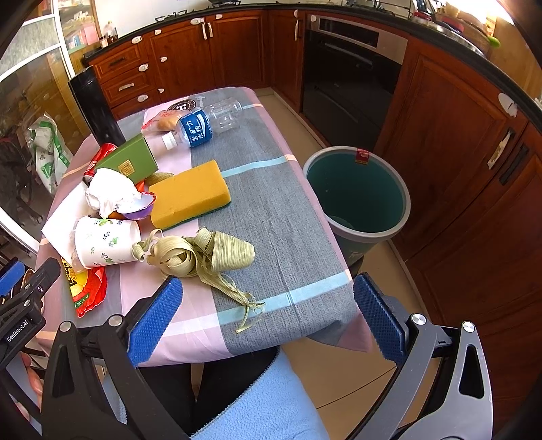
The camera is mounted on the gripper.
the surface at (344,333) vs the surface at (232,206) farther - The surface at (232,206).
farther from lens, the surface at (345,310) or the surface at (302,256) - The surface at (302,256).
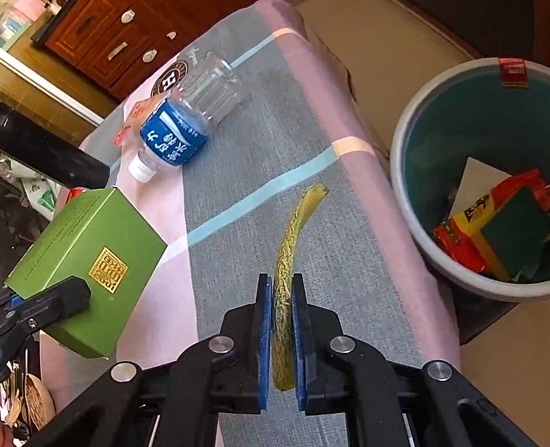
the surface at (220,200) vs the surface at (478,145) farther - The surface at (478,145).
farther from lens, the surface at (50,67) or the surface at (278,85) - The surface at (50,67).
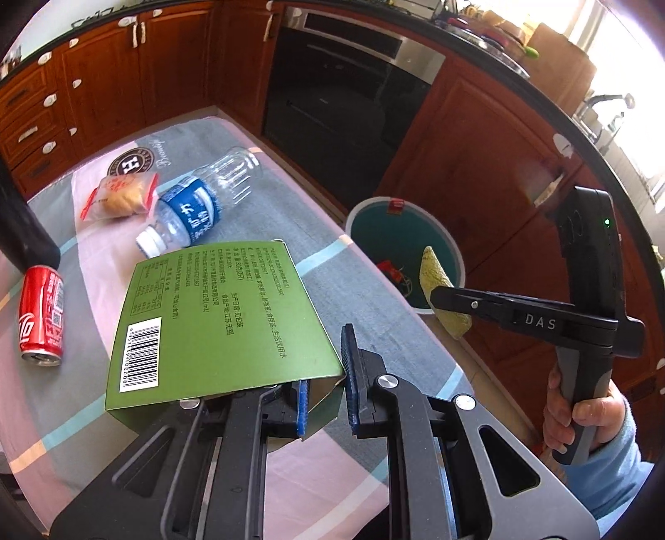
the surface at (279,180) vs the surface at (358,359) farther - The surface at (279,180).
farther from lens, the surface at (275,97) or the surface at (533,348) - The surface at (275,97).
